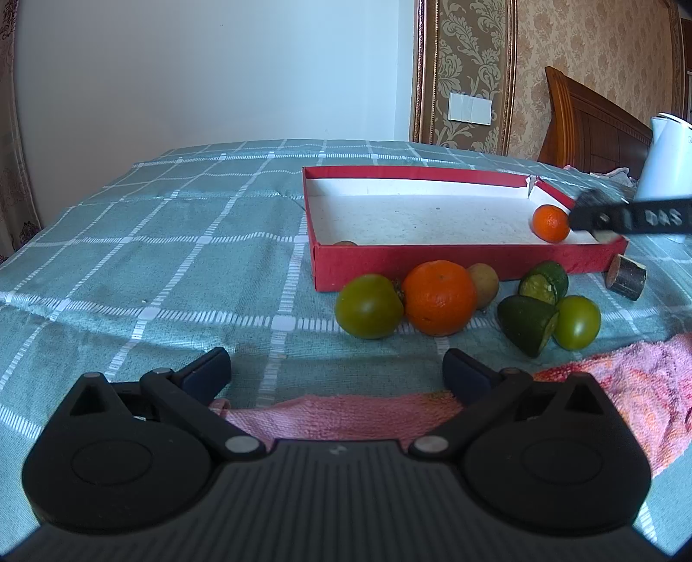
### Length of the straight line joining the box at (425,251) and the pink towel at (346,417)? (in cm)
Around 11.5 cm, point to point.

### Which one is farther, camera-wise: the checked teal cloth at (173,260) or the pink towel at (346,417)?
The checked teal cloth is further.

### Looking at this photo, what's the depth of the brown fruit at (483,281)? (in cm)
Close to 18.5 cm.

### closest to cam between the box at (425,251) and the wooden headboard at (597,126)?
The box, I think.

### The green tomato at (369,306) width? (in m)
That'd be about 0.034 m.

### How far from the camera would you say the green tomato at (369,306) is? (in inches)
Close to 6.2 in.

